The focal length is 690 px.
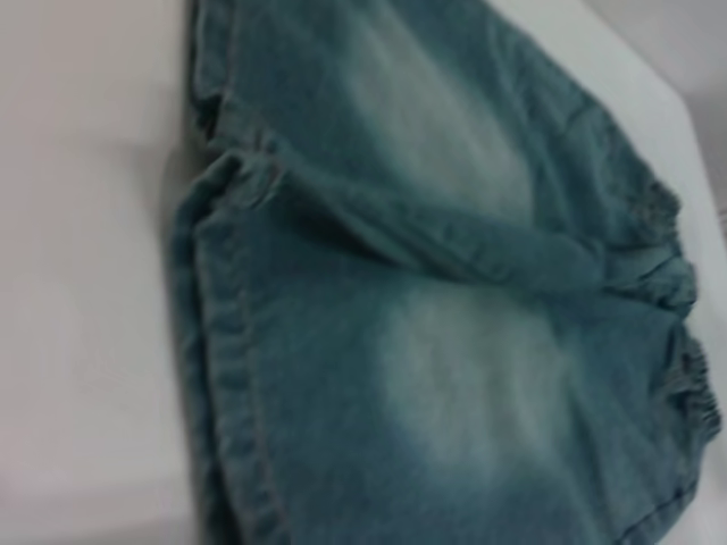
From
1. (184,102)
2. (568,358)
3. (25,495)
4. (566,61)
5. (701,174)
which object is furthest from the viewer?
(701,174)

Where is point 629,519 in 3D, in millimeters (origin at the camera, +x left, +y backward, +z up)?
(-158, -402, -141)

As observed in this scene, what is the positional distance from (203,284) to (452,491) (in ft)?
0.455

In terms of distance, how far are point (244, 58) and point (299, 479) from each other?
154mm

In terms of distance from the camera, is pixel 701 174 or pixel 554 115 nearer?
pixel 554 115

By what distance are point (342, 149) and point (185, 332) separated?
0.118 m

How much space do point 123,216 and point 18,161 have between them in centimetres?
3.2

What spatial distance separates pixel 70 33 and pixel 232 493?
0.478 ft

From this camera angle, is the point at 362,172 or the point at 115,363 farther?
the point at 362,172

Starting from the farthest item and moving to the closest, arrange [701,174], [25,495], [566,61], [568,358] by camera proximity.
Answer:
[701,174]
[566,61]
[568,358]
[25,495]

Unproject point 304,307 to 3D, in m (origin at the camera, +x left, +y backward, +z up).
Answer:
(0.018, -0.245, -0.011)

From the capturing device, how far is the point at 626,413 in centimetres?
43.7

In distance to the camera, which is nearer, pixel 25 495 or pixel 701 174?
pixel 25 495

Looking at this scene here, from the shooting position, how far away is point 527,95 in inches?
18.01

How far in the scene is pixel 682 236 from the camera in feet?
2.256

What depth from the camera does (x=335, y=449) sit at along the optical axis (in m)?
0.238

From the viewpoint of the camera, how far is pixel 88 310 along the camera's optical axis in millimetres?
191

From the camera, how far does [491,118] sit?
0.412 m

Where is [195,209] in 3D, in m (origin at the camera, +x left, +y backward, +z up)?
(0.049, -0.212, 0.020)

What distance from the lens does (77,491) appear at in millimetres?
176

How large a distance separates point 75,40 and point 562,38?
1.486 ft

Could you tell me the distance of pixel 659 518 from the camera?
1.417 feet

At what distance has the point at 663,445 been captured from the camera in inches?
18.45
